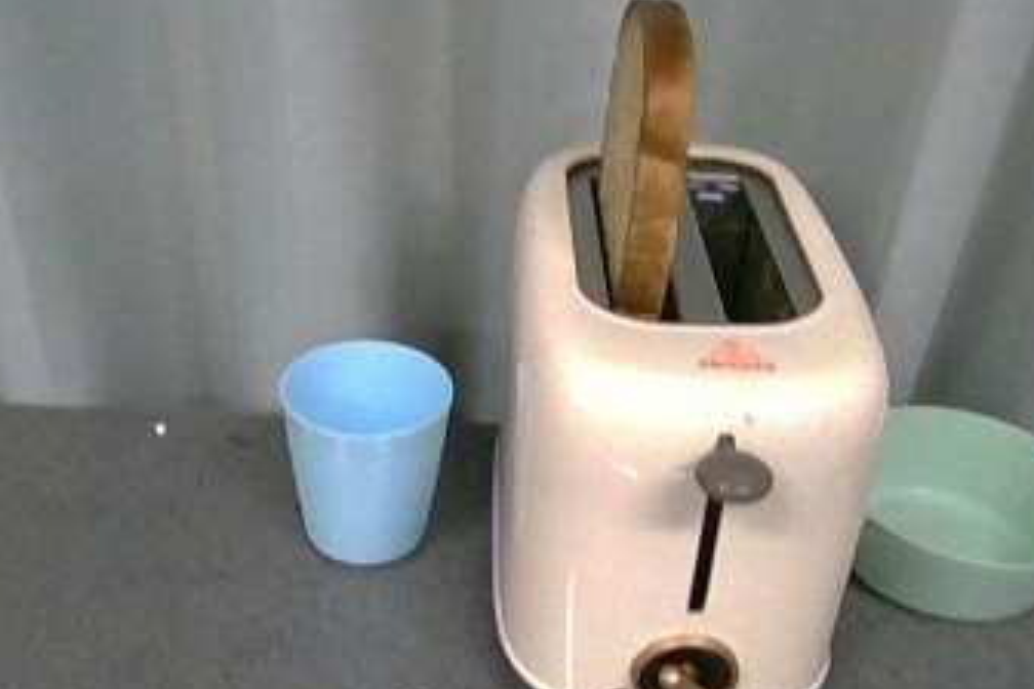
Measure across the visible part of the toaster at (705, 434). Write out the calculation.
Real size ≈ 12.9 cm
Edge pixels: (506, 417), (874, 450)
Size in pixels = √((874 − 506)² + (450 − 417)²) = 369 px
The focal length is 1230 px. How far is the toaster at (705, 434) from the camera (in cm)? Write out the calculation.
Depth = focal length × real size ÷ size in pixels = 1230 × 12.9 ÷ 369 = 43.0 cm
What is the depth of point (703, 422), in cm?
40.4
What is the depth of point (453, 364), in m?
0.69
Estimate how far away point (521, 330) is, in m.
0.47
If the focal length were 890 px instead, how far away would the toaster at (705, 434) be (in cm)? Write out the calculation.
Depth = focal length × real size ÷ size in pixels = 890 × 12.9 ÷ 369 = 31.1 cm
